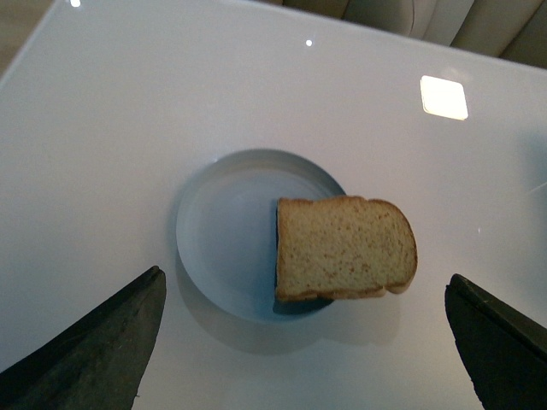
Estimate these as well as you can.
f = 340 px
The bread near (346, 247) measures 14 cm across.
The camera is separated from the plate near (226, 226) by 38 cm.
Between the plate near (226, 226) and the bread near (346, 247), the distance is 13 cm.
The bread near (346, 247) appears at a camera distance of 35 cm.
